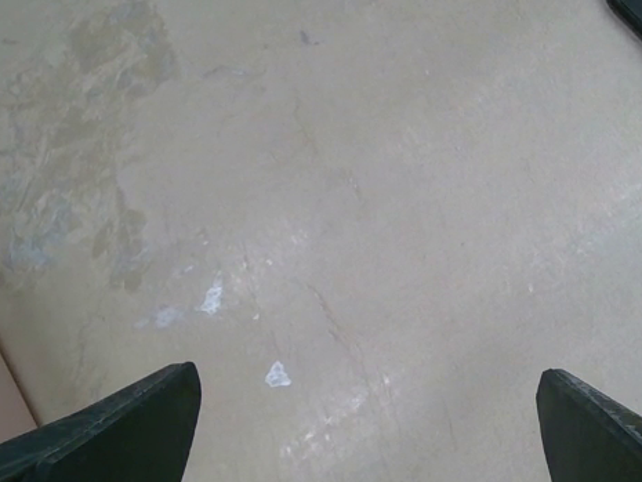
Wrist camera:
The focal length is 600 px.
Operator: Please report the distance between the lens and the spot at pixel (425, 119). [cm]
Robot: about 39.8 cm
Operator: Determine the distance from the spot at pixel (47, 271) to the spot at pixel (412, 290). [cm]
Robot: about 26.9 cm
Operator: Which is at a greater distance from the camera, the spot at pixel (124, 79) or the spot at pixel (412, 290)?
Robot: the spot at pixel (124, 79)
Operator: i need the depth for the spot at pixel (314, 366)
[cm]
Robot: about 39.2 cm
